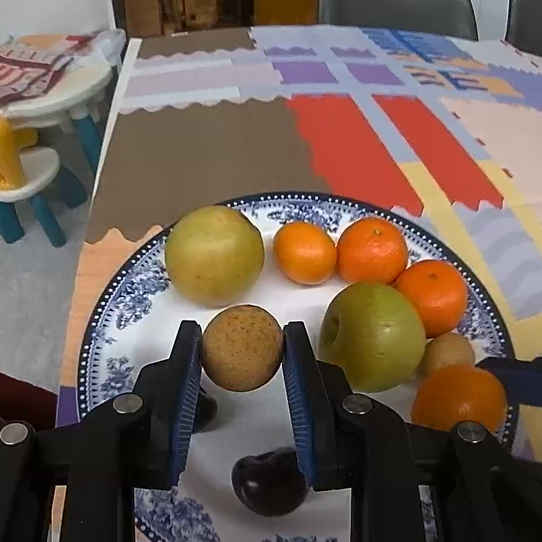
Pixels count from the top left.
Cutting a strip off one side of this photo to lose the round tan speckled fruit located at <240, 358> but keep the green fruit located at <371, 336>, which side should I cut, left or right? left
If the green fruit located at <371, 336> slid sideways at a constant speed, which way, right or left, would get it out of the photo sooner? right
